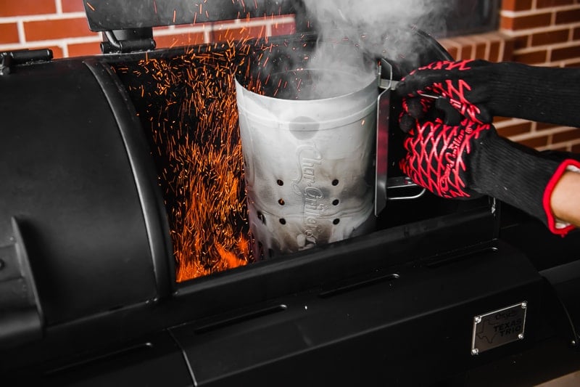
<question>The metal nameplate: how long? (Unit: m) No need to be exact. Format: JSON</question>
<answer>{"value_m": 0.1}</answer>
<question>Give the 3D distance separating the metal nameplate located at (499, 327) and the grill lid hinge located at (127, 41). (Unit: m) No need to be exact. Format: JSON</question>
<answer>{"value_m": 0.7}</answer>
